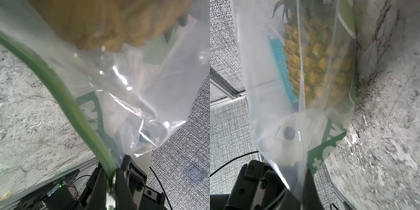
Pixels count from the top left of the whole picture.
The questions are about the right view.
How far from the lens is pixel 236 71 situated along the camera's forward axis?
658mm

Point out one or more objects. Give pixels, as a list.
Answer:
- zip-top bag (265, 91)

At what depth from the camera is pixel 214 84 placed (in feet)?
1.993

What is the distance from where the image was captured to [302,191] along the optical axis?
6.7 centimetres

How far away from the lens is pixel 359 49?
168 millimetres

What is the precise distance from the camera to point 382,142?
7.41 inches

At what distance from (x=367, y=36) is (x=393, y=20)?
33mm

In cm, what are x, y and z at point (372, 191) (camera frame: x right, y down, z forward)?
(12.0, 17.0, 27.0)

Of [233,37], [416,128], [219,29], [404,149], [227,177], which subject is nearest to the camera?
[416,128]

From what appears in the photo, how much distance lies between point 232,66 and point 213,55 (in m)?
0.109

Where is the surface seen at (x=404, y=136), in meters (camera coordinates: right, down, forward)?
(0.102, 0.034, 0.150)

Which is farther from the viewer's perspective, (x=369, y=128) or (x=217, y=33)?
(x=217, y=33)

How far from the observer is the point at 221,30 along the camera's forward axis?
444mm

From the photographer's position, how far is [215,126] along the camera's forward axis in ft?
2.515

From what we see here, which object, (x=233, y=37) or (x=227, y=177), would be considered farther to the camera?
(x=227, y=177)

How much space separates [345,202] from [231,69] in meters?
0.858

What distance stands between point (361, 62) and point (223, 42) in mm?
611

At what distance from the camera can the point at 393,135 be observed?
16.4 centimetres
